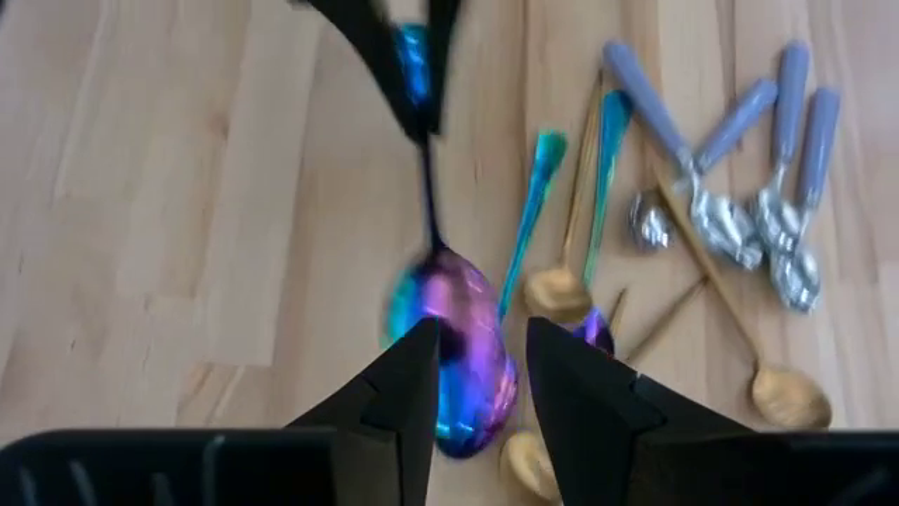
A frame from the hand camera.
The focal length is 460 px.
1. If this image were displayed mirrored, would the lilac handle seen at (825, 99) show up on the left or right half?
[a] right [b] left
b
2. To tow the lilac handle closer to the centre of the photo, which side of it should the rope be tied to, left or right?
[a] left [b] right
a
